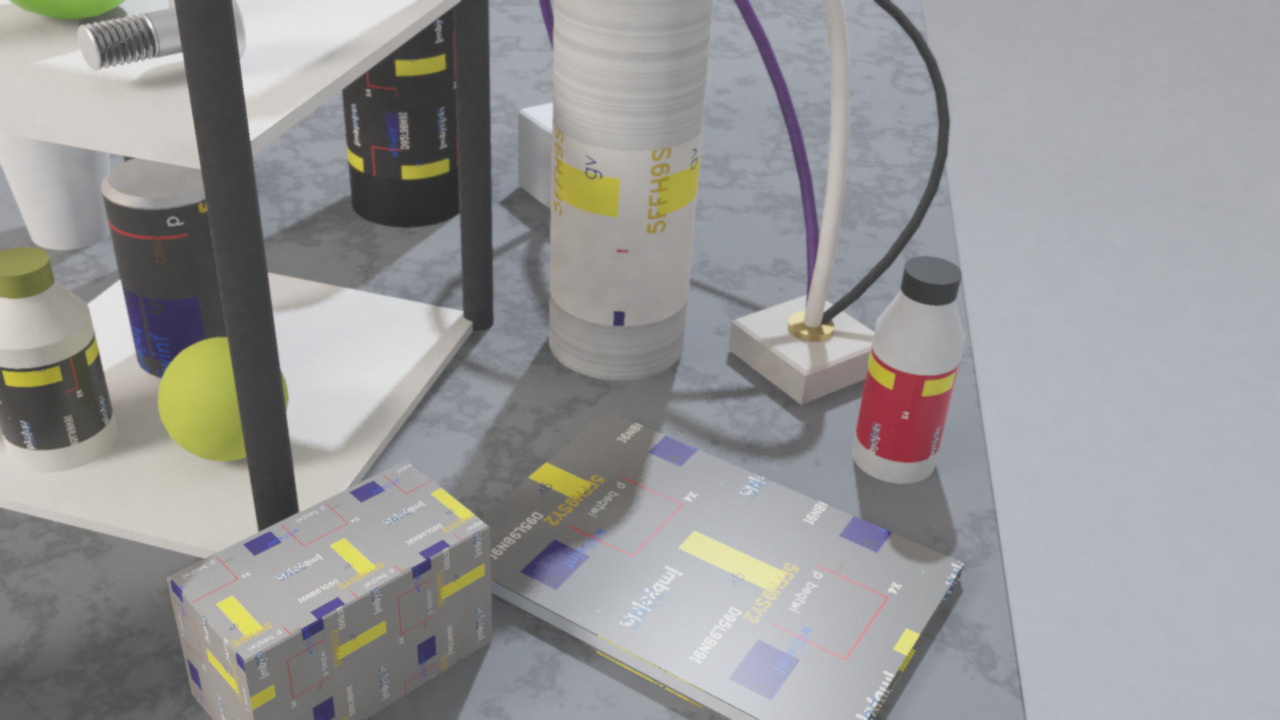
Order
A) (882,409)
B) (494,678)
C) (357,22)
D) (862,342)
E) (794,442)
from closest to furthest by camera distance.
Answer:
1. (494,678)
2. (357,22)
3. (882,409)
4. (794,442)
5. (862,342)

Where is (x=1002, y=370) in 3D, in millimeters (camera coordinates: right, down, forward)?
(726, 21, 2467)

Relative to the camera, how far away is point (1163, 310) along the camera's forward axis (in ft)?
8.862

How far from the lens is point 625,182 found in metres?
0.693

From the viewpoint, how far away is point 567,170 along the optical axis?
706 mm

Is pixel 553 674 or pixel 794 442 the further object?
pixel 794 442

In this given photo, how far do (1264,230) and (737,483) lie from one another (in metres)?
2.843

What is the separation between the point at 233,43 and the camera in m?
0.456

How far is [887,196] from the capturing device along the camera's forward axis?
1008mm

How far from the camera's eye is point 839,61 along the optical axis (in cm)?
72.2

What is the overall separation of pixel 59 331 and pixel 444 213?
351 mm

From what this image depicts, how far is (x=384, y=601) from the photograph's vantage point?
1.688 ft

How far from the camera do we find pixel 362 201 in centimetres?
92.0

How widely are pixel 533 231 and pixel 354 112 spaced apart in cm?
15.5

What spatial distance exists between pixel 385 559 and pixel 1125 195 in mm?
3034

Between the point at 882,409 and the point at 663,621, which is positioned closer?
the point at 663,621

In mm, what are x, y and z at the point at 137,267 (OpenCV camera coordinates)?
(-279, -51, 684)
